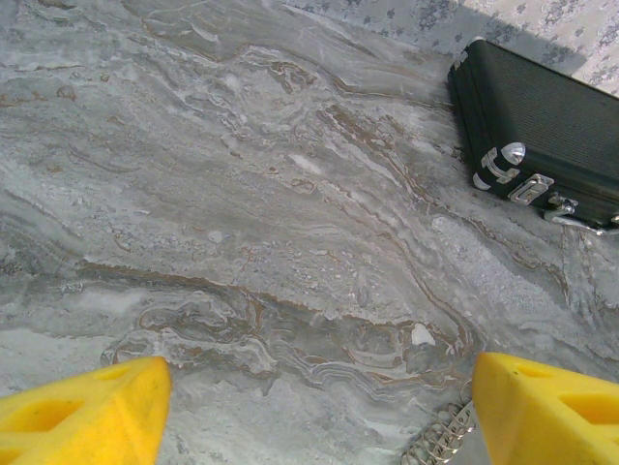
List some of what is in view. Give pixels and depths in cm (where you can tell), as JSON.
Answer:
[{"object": "black case", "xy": [546, 136], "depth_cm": 39.2}, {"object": "keyring", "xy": [439, 441]}]

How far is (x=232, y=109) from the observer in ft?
1.153

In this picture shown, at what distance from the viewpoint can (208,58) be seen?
374 millimetres

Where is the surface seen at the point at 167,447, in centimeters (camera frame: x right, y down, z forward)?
(-8.2, 12.0, 21.1)

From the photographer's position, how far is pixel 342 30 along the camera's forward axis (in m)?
0.486

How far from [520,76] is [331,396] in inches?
16.62

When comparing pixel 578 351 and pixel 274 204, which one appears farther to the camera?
pixel 578 351

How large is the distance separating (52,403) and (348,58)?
46.7 centimetres

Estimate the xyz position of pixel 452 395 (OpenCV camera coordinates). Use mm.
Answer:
(105, 124, 287)

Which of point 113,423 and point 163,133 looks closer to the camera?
point 113,423

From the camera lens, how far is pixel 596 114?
46.6 centimetres

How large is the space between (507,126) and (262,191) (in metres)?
0.256

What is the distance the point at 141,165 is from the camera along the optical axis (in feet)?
0.955

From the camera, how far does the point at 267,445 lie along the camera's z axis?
22.8 centimetres

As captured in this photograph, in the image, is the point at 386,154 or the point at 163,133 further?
the point at 386,154

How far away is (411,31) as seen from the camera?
1.797 ft

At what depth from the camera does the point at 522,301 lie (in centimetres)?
36.2

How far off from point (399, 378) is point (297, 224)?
14.2cm
